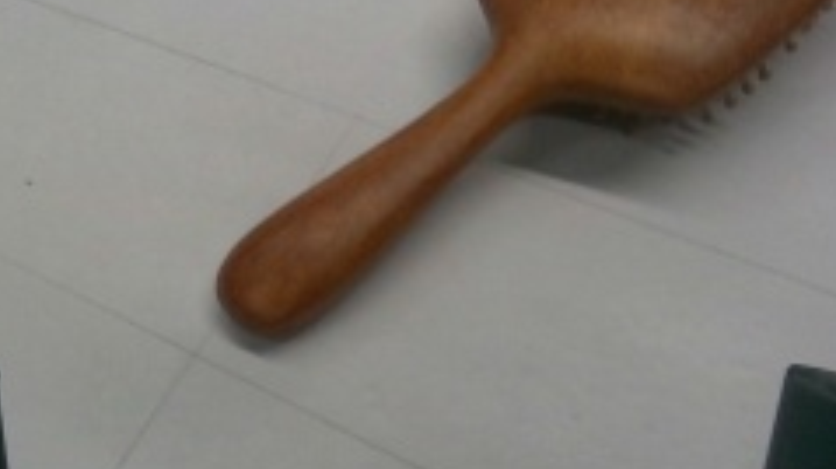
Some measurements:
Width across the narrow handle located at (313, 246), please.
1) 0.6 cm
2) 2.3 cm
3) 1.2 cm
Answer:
2
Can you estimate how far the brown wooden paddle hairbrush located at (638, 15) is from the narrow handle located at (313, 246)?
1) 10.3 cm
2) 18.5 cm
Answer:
1
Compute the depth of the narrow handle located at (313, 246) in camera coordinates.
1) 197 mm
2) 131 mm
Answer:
1
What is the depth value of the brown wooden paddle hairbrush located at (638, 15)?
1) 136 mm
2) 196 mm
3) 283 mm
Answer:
2
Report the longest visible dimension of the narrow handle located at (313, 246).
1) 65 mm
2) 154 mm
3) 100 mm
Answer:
3
